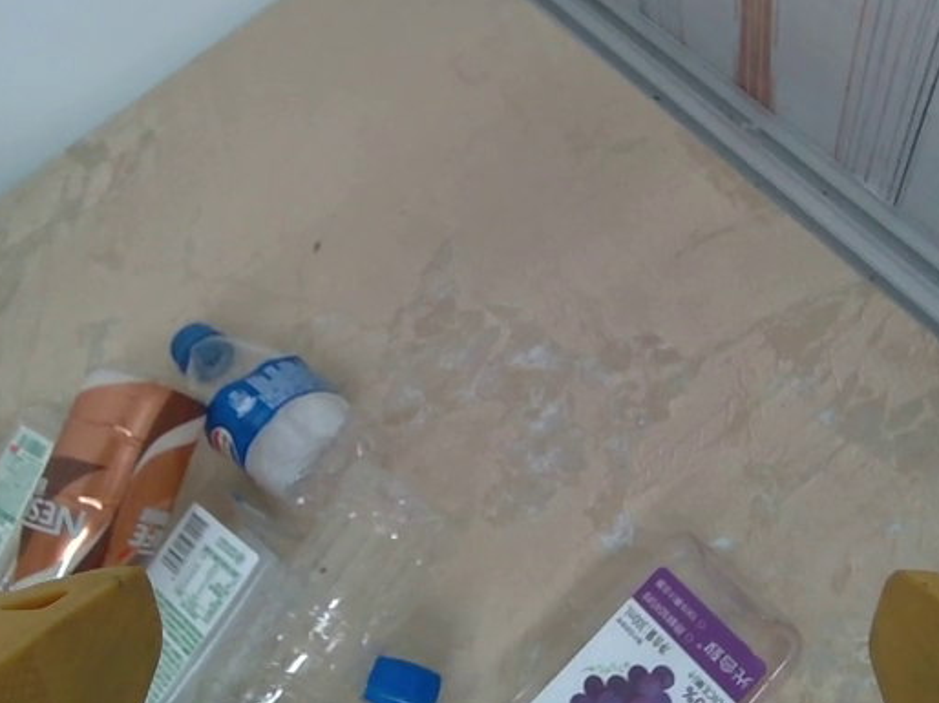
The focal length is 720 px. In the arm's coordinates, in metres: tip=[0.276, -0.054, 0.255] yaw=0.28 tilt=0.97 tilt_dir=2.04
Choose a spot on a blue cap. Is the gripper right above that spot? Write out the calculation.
Blue cap: at (400, 687)
Where the gripper would land: (661, 678)
Offset right in the image ≈ -0.105 m
Offset up in the image ≈ -0.002 m
Image right, in the arm's axes = (cos(yaw), sin(yaw)) = (cos(0.28), sin(0.28)) = (0.961, 0.276)
Image up, in the arm's axes = (-sin(yaw), cos(yaw)) = (-0.276, 0.961)
Move = offset right × image right + offset up × image up = -0.105 × (0.961, 0.276) + (-0.002) × (-0.276, 0.961) = (-0.100, -0.031) m
Target = tip + move = (0.276, -0.054) + (-0.100, -0.031) = (0.176, -0.085) m
Distance to move = √((-0.100)² + (-0.031)²) = 0.105 m
Lined up (within 0.02 m)? 0.105 ≥ 0.02, so no
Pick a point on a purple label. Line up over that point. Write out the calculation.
Purple label: at (669, 603)
Where the gripper would land: (661, 678)
Offset right in the image ≈ 0.006 m
Offset up in the image ≈ 0.027 m
Image right, in the arm's axes = (cos(yaw), sin(yaw)) = (cos(0.28), sin(0.28)) = (0.961, 0.276)
Image up, in the arm's axes = (-sin(yaw), cos(yaw)) = (-0.276, 0.961)
Move = offset right × image right + offset up × image up = 0.006 × (0.961, 0.276) + 0.027 × (-0.276, 0.961) = (-0.002, 0.028) m
Target = tip + move = (0.276, -0.054) + (-0.002, 0.028) = (0.274, -0.026) m
Distance to move = √((-0.002)² + 0.028²) = 0.028 m
Lined up before moving (within 0.02 m)? 0.028 ≥ 0.02, so no
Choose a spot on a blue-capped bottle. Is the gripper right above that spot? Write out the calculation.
Blue-capped bottle: at (276, 417)
Where the gripper would land: (661, 678)
Offset right in the image ≈ -0.175 m
Offset up in the image ≈ 0.118 m
Image right, in the arm's axes = (cos(yaw), sin(yaw)) = (cos(0.28), sin(0.28)) = (0.961, 0.276)
Image up, in the arm's axes = (-sin(yaw), cos(yaw)) = (-0.276, 0.961)
Move = offset right × image right + offset up × image up = -0.175 × (0.961, 0.276) + 0.118 × (-0.276, 0.961) = (-0.201, 0.065) m
Target = tip + move = (0.276, -0.054) + (-0.201, 0.065) = (0.075, 0.011) m
Distance to move = √((-0.201)² + 0.065²) = 0.211 m
Lined up (within 0.02 m)? 0.211 ≥ 0.02, so no
